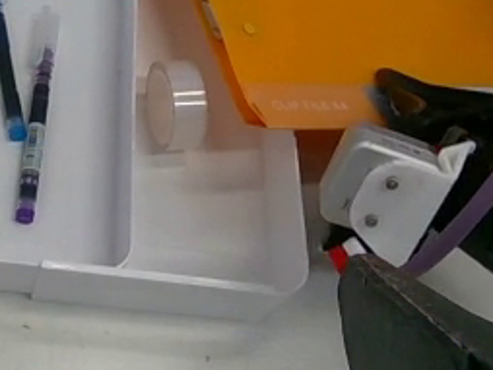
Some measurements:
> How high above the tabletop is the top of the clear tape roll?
48 millimetres
